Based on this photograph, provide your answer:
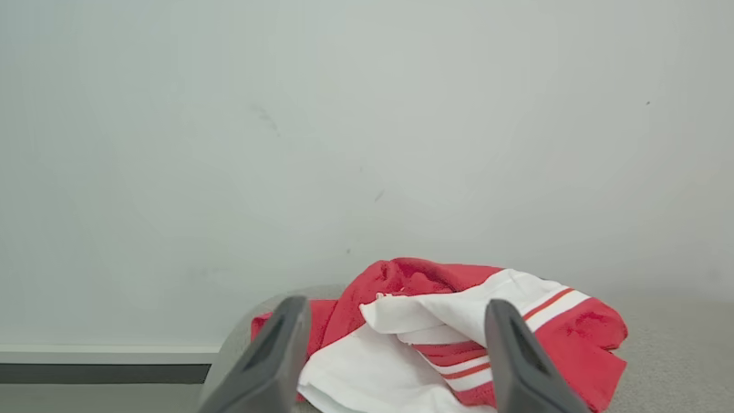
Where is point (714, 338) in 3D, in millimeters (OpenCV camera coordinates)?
(326, 121, 375)

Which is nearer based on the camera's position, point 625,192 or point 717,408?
point 717,408

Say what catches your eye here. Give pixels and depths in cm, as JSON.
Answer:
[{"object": "garment", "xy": [449, 356], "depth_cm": 25.8}]

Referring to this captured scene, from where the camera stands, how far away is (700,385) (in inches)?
12.17

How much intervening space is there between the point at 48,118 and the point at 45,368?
0.374 metres

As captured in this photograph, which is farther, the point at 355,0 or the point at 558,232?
the point at 558,232

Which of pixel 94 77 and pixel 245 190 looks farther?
pixel 245 190

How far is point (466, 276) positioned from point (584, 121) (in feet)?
1.439

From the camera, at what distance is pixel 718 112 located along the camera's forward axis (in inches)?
26.65

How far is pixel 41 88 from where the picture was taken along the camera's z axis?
1.732ft

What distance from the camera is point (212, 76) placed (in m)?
0.552

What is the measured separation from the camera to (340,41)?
0.561 m

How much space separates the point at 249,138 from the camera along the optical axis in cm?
58.6

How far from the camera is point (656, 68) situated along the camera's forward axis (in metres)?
0.633

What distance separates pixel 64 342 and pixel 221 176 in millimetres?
350

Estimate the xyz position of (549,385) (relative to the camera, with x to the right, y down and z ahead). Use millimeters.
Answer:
(32, 31, 73)

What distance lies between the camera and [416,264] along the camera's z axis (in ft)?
1.195

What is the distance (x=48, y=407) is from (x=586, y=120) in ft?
2.876
